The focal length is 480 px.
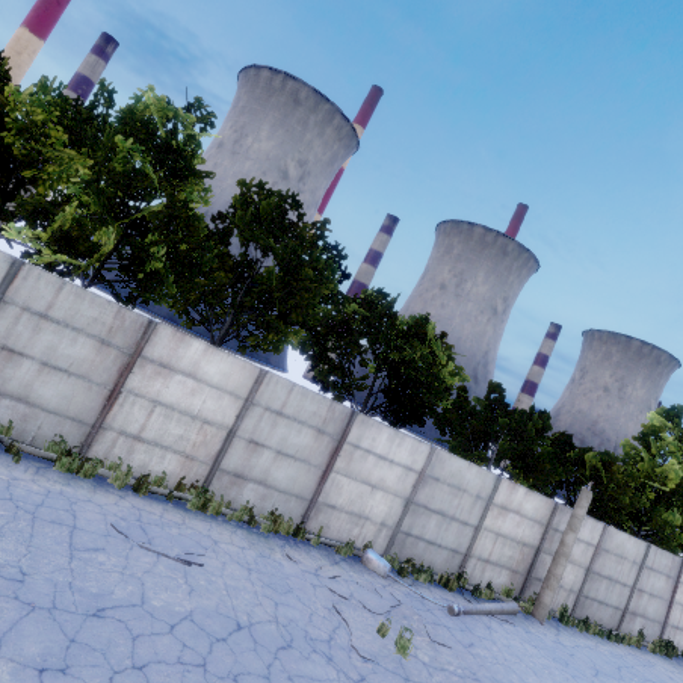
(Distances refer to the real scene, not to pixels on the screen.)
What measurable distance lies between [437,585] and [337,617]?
592cm

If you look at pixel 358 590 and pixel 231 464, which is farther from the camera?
pixel 231 464

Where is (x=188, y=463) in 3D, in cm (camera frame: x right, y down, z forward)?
(-389, 306, 1294)

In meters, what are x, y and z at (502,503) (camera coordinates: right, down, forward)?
(5.62, 5.54, 16.81)

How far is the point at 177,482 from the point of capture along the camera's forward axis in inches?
499

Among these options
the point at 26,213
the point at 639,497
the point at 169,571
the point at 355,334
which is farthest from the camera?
the point at 639,497

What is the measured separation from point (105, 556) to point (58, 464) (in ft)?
10.7

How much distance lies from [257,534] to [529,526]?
10126mm

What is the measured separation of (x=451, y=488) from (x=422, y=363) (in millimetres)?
5452

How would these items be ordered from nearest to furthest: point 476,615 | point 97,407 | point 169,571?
1. point 169,571
2. point 97,407
3. point 476,615

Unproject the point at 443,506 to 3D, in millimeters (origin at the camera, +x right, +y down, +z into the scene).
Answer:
(3377, 5308, 15944)

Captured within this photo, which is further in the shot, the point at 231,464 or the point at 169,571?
the point at 231,464

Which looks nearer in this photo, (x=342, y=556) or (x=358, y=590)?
(x=358, y=590)

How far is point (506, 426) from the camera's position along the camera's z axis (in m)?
23.9

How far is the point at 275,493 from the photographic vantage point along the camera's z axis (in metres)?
13.9

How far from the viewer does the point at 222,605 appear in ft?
29.7

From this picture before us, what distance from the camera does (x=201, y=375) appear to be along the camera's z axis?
12.8 metres

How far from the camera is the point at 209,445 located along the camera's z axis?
42.9 ft

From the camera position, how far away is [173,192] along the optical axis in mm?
14799

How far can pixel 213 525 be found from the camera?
12.1 meters

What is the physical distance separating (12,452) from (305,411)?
6686 millimetres

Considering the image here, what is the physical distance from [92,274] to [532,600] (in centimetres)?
1917

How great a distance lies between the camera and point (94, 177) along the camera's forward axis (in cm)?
1421
